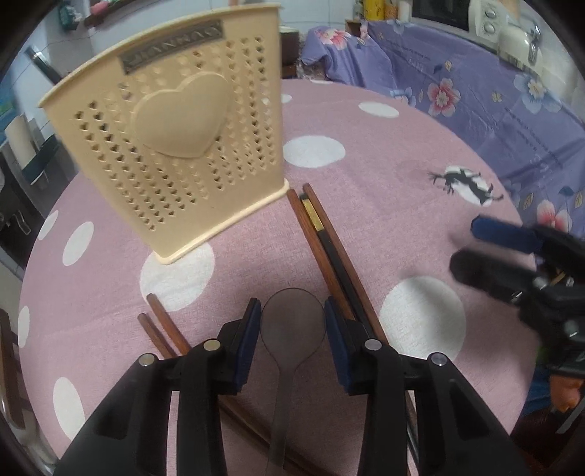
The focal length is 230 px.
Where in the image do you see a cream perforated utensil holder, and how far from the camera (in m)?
(175, 146), 0.104 m

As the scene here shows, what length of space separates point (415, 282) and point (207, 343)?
0.134 m

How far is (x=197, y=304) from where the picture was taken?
140 mm

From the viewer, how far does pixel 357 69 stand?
0.561m

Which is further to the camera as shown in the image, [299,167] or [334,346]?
[299,167]

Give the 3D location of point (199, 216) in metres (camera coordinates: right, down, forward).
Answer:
(-0.068, -0.021, 0.153)

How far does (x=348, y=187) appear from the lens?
0.637 ft

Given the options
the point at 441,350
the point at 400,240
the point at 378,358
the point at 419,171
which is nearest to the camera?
the point at 378,358

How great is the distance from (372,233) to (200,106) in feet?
0.475

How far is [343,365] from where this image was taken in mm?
74

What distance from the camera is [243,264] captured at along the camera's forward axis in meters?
0.156

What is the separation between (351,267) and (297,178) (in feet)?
0.337

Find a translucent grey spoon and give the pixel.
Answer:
[292, 325]

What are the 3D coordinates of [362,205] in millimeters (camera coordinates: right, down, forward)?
(58, -34, 180)

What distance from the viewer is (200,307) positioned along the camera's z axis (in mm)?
139

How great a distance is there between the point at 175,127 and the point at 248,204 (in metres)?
0.091

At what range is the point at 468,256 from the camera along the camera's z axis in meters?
0.079

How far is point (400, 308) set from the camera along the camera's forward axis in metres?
0.129

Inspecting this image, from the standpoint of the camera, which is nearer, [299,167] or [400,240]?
[400,240]
